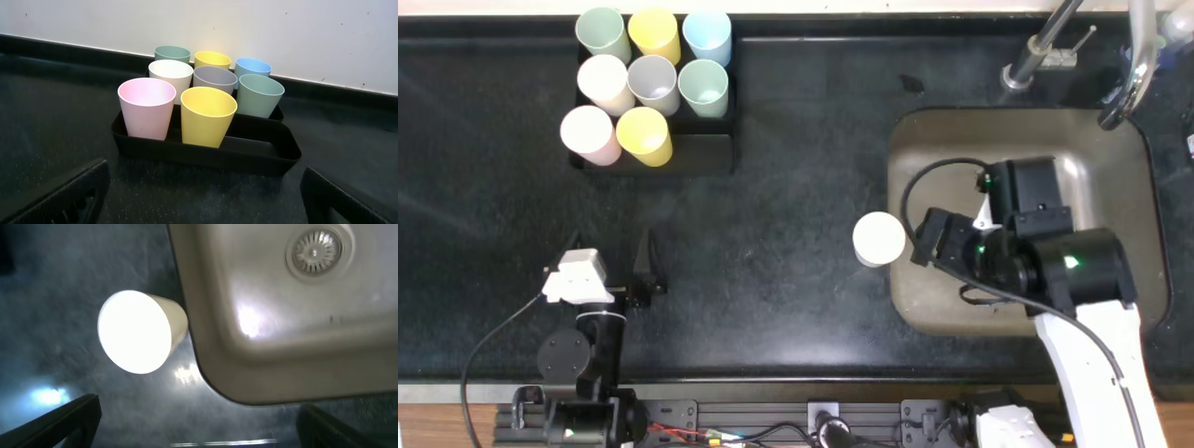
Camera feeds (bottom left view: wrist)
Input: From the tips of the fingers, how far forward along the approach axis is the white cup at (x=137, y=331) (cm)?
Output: 9.3
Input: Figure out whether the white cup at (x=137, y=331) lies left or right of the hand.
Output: left
